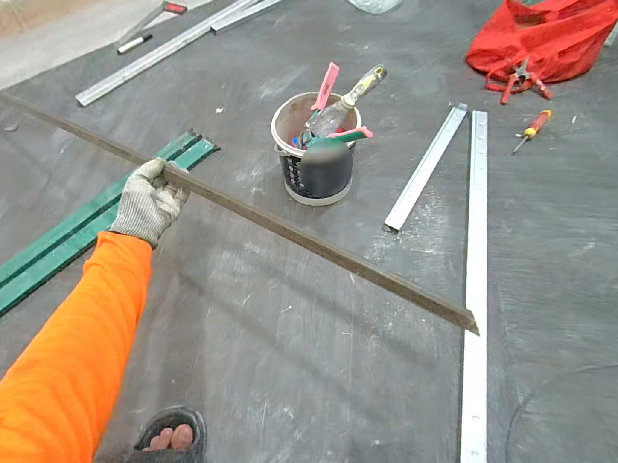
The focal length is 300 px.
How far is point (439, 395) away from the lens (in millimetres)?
541

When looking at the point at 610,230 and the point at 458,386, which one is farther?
the point at 610,230

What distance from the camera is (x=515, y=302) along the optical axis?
23.91 inches

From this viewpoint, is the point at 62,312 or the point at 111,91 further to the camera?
the point at 111,91

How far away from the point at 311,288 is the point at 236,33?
99.5cm

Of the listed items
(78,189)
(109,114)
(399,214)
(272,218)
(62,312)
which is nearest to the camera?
(62,312)

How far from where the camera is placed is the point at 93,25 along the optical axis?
3.806ft

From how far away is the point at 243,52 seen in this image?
1031 millimetres

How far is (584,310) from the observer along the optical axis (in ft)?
1.885

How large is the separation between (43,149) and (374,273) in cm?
103.2

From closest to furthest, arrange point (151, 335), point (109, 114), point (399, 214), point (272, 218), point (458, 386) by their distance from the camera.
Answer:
point (272, 218), point (458, 386), point (151, 335), point (399, 214), point (109, 114)

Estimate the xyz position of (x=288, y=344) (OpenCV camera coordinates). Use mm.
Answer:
(-42, 229, 600)

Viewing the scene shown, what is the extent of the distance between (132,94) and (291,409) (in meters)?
1.045

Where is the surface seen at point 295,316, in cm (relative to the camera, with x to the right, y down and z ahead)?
(-2.9, 18.0, 62.3)

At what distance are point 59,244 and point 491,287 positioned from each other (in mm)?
968

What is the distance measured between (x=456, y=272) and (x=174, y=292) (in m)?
0.616

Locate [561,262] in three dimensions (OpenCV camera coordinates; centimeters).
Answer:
(56.1, 7.0, 66.1)

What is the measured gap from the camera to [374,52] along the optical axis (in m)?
1.008

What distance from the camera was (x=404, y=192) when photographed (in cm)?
73.0

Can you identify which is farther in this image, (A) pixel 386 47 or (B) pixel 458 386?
(A) pixel 386 47

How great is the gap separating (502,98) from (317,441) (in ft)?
3.312

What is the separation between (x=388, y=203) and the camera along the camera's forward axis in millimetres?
726

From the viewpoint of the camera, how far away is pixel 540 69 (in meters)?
0.881
